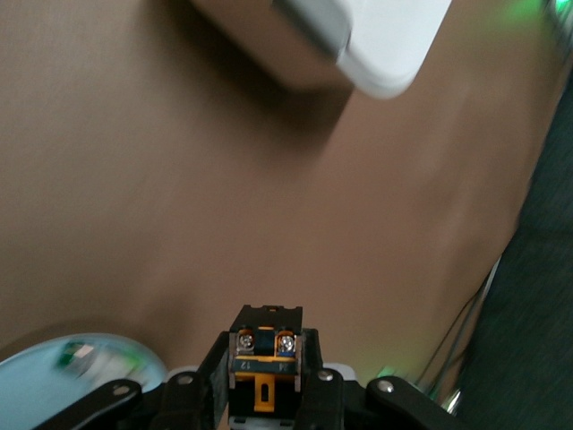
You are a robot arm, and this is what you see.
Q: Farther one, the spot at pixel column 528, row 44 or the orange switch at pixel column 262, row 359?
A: The spot at pixel column 528, row 44.
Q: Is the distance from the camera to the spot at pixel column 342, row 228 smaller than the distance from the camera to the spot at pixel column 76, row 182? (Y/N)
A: N.
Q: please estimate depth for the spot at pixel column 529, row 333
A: ~28 inches.
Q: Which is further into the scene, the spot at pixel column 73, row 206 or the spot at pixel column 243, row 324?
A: The spot at pixel column 73, row 206.
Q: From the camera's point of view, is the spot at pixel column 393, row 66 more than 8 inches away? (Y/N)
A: Y.
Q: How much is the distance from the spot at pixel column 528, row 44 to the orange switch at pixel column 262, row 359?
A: ~35 inches.
